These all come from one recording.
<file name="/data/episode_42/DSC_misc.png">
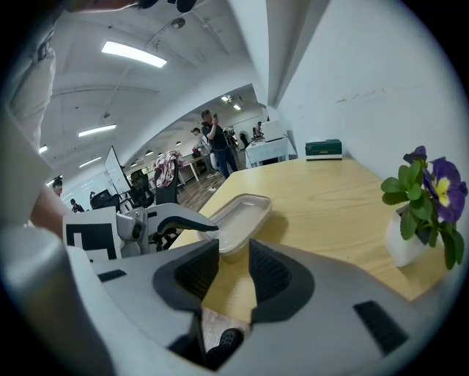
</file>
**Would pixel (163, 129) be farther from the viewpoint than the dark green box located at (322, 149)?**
yes

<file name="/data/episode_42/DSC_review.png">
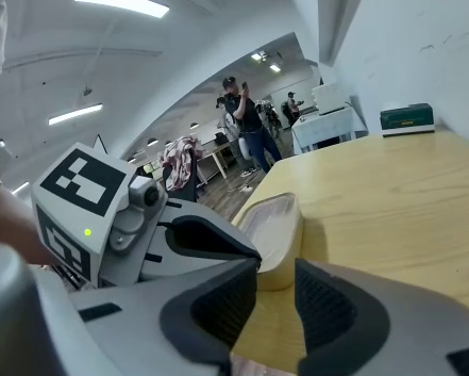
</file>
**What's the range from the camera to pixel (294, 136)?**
1462 mm

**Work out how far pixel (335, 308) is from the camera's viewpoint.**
57 mm

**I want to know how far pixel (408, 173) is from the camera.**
188 mm

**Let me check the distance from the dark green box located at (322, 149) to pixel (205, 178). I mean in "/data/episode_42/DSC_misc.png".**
4008 mm

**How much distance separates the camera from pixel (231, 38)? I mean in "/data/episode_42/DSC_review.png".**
2346 mm

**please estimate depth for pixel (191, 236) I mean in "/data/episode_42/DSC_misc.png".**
277 mm

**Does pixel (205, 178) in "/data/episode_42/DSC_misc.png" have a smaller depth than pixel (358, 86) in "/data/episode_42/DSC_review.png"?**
no

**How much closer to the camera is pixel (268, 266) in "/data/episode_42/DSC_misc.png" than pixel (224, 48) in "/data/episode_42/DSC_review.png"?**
2427 mm

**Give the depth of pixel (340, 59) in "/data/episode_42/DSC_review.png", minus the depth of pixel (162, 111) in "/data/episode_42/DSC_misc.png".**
-1746 mm

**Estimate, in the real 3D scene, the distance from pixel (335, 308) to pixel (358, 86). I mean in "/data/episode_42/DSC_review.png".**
1599 mm

